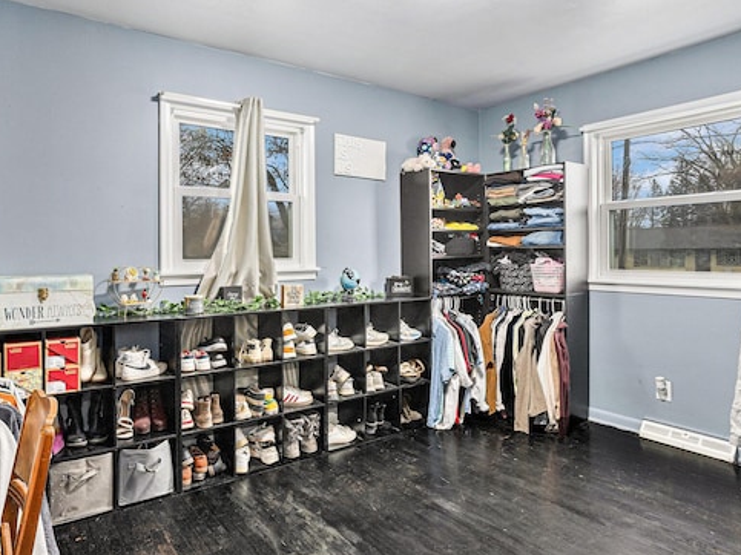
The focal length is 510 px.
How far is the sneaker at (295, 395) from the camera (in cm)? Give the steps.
Opposite edges: (281, 397), (313, 397)
True size parallel to the image plane ≈ 19.4 cm
Size in pixels = 313 − 281 = 32 px
Distance = focal length × true size / size in pixels = 510 × 19.4 / 32 = 309.2 cm
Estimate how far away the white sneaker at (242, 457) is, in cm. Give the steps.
Opposite edges: (242, 443), (242, 474)
True size parallel to the image plane ≈ 17.5 cm
Size in pixels = 474 − 443 = 31 px
Distance = focal length × true size / size in pixels = 510 × 17.5 / 31 = 287.9 cm
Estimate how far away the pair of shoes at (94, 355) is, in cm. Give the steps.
Opposite edges: (93, 328), (92, 383)
True size parallel to the image plane ≈ 27.4 cm
Size in pixels = √((93 − 92)² + (383 − 328)²) = 55 px
Distance = focal length × true size / size in pixels = 510 × 27.4 / 55 = 254.1 cm
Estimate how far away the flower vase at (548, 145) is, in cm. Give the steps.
Opposite edges: (548, 130), (547, 164)
True size parallel to the image plane ≈ 26.2 cm
Size in pixels = √((548 − 547)² + (164 − 130)²) = 34 px
Distance = focal length × true size / size in pixels = 510 × 26.2 / 34 = 393.0 cm
